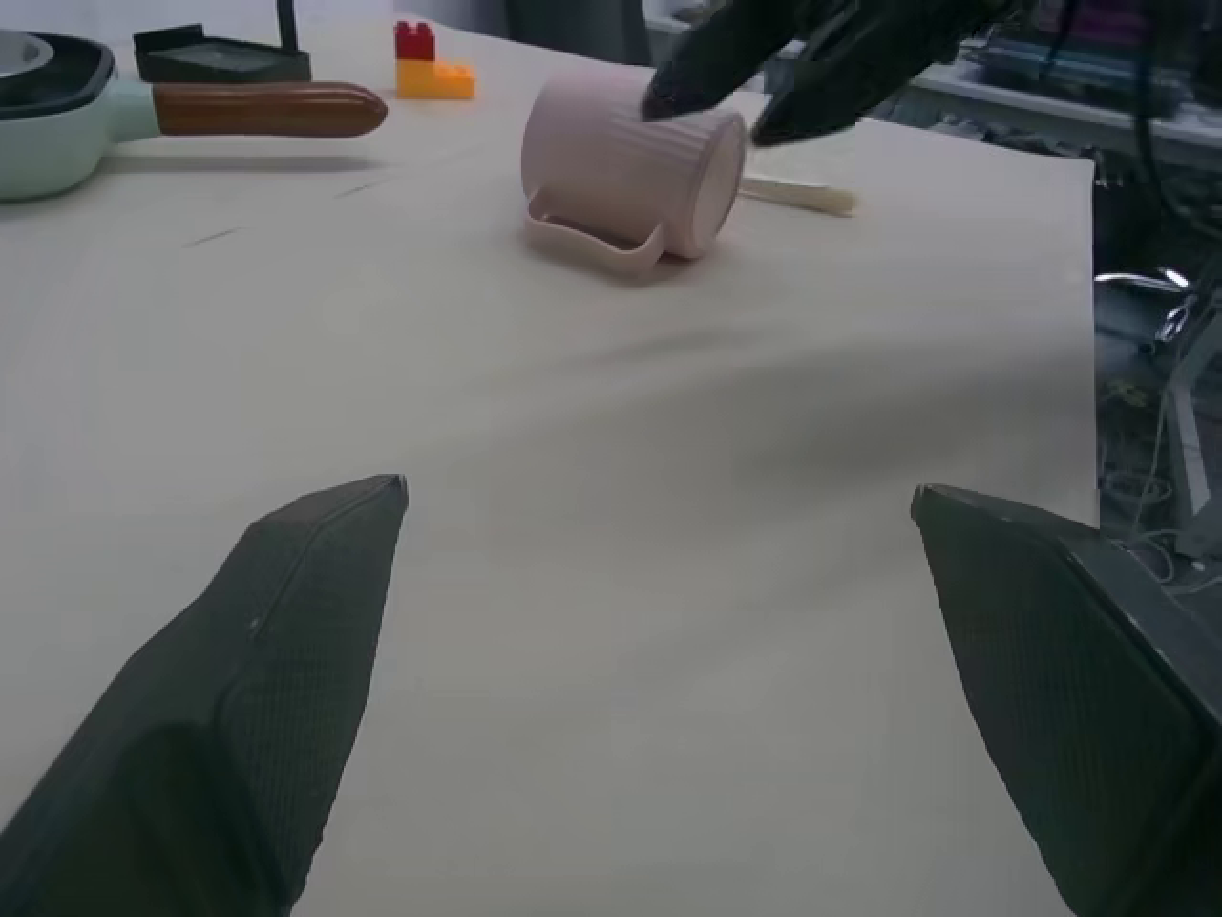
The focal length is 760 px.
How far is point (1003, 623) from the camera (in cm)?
8.0
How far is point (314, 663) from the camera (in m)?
0.070
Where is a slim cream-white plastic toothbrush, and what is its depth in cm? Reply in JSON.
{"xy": [800, 191], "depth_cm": 47.7}
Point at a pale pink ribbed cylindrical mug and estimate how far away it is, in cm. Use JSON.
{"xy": [634, 167], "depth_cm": 35.1}
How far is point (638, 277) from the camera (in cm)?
36.8
